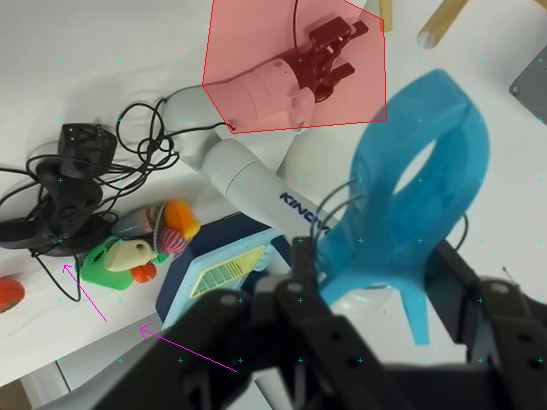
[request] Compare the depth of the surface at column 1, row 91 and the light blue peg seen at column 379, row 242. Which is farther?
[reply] surface at column 1, row 91
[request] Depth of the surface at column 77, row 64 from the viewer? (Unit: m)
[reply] 0.516
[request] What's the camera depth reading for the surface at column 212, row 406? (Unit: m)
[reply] 0.106
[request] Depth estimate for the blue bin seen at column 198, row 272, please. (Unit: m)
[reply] 0.995
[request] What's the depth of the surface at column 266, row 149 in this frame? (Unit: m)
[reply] 0.965
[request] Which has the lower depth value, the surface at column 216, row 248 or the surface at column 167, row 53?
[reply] surface at column 167, row 53
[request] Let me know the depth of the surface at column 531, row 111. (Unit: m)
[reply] 0.557
